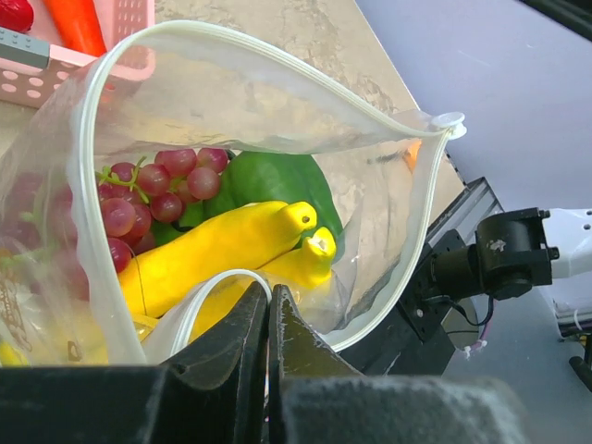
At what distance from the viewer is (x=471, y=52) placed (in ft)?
2.205

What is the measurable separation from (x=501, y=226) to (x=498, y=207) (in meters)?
0.337

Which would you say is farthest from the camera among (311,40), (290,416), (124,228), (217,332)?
(311,40)

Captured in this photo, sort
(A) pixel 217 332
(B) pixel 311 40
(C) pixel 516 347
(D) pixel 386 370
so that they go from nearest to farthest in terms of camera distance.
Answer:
(A) pixel 217 332
(D) pixel 386 370
(B) pixel 311 40
(C) pixel 516 347

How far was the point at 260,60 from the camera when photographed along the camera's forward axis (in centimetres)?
14.5

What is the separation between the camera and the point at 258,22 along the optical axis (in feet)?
1.661

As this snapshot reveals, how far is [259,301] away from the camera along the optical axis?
0.119 meters

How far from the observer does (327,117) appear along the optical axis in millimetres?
173

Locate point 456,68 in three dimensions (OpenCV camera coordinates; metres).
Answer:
(0.279, -0.266, 0.695)

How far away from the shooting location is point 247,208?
192 millimetres

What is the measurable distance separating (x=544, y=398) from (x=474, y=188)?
1.152 feet

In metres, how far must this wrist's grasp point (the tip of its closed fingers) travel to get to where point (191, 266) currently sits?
0.065

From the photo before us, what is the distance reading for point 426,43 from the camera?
0.707 metres

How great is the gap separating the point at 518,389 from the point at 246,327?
612mm

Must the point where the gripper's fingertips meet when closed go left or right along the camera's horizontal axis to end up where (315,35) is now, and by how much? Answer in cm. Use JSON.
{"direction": "right", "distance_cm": 3.8}

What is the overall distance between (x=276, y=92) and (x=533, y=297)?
706 mm

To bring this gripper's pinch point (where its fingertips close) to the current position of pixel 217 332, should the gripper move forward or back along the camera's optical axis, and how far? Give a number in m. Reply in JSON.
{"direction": "back", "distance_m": 0.055}

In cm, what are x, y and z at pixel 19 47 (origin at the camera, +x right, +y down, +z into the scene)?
(-16.0, -10.1, 22.7)

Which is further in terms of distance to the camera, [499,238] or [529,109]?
[529,109]

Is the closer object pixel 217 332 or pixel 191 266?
pixel 217 332

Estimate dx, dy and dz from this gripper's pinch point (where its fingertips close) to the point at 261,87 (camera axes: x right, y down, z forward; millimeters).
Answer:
(-5, -79, 10)

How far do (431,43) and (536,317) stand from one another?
20.01 inches

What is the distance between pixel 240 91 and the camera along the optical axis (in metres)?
0.160

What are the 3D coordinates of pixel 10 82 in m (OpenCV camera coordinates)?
(-0.192, -0.093, 0.263)

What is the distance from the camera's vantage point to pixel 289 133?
189 mm

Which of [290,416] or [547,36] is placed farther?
[547,36]

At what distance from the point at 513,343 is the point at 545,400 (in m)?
0.097
